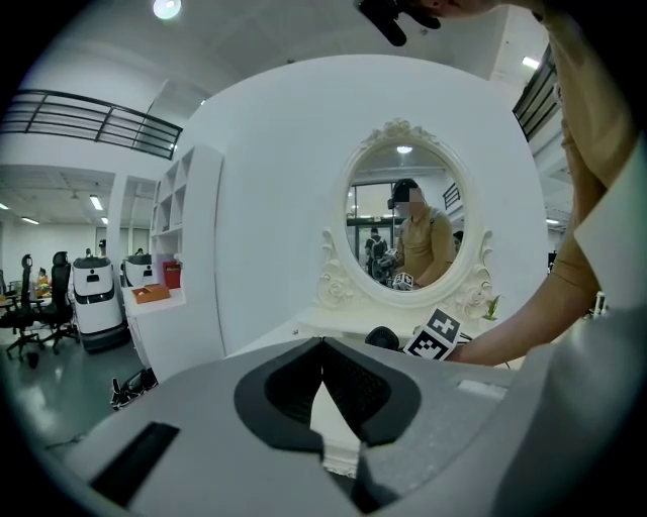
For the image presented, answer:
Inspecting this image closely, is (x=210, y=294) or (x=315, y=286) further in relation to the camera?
(x=210, y=294)

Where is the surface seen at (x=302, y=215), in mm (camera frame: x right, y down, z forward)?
(-101, -204, 692)

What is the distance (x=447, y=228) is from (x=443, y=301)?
259 millimetres

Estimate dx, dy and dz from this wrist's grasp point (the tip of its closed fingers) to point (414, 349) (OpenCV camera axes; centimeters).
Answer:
(14.5, 10.0, 10.6)

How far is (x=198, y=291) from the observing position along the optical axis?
2.928 ft

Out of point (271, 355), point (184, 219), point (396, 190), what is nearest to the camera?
point (271, 355)

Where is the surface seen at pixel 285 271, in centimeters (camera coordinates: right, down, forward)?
(-19.3, 5.8, 74.6)

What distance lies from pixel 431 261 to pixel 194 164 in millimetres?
1474

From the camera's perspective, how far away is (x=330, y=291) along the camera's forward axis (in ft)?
1.94

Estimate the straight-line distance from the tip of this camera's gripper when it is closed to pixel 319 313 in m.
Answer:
0.49

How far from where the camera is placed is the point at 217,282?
1.01 meters

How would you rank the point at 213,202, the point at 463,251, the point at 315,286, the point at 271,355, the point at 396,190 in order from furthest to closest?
1. the point at 213,202
2. the point at 315,286
3. the point at 396,190
4. the point at 463,251
5. the point at 271,355

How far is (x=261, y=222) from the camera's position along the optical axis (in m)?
0.80

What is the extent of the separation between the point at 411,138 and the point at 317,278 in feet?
2.27

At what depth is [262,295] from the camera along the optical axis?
82.4 cm

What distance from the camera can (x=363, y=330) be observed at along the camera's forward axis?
17.28 inches

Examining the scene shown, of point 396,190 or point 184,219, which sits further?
point 184,219

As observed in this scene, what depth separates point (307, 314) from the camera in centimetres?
56.7

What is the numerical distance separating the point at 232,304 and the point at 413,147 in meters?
1.34

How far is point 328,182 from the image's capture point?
634mm

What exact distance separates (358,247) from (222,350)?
135.4 cm

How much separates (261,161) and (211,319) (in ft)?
3.87

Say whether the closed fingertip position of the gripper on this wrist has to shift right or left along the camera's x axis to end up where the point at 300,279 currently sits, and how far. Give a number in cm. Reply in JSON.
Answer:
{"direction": "left", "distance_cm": 11.9}

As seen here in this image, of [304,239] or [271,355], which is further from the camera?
[304,239]

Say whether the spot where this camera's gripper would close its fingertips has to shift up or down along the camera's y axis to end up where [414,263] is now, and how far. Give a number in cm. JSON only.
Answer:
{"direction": "up", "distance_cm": 4.0}

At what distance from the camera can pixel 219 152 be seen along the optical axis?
3.070 ft

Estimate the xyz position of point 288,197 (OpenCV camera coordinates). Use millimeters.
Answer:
(-178, -310, 722)
